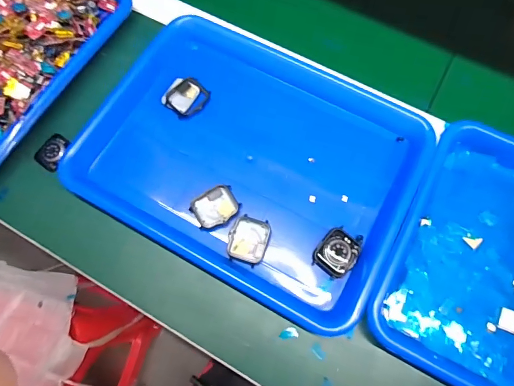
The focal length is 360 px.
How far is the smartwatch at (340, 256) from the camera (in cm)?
35.6
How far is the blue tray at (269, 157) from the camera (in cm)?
38.3
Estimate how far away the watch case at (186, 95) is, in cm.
42.0
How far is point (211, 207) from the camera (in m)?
0.370
